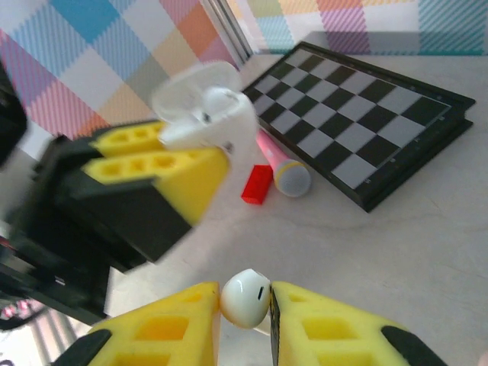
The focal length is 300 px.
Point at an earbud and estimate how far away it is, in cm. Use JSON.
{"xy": [246, 293], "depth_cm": 8.4}
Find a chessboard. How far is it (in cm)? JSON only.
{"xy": [364, 123], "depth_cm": 41.6}
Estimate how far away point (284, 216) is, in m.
0.445
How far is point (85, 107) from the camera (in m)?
0.588
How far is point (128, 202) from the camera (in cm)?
13.3
